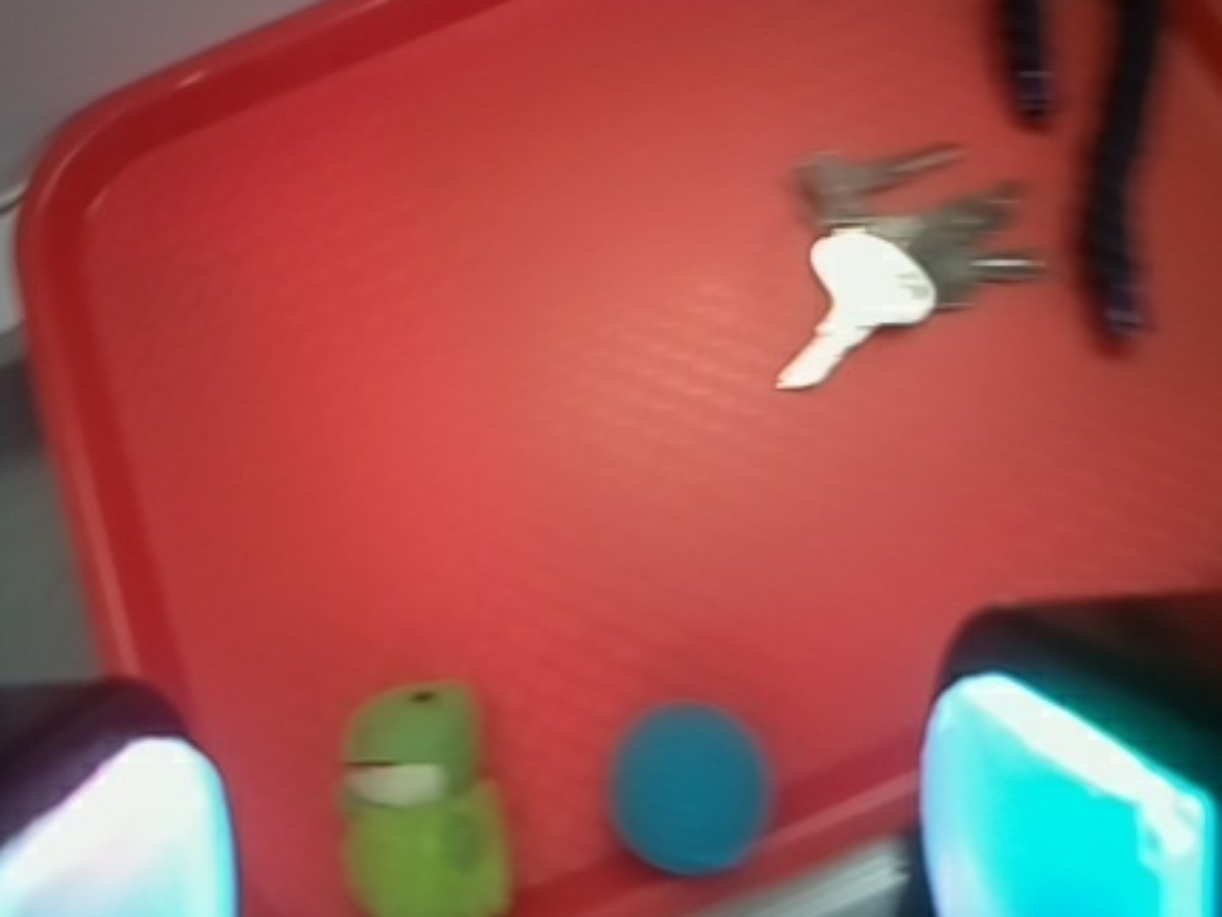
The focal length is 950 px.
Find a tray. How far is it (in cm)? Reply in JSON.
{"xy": [418, 287], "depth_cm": 30.9}
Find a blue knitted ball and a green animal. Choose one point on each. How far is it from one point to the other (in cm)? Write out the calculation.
Blue knitted ball: pixel (692, 778), depth ~ 23.6 cm
Green animal: pixel (423, 849), depth ~ 22.5 cm
Offset in the image plane ~ 6.8 cm
Depth offset = 23.6 - 22.5 = 1.1 cm
Distance = sqrt(offset in the image plane**2 + depth offset**2) = sqrt(6.8**2 + 1.1**2) = 6.9 cm
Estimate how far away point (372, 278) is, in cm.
31.2
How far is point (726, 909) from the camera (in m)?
0.24
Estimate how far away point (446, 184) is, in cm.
31.8
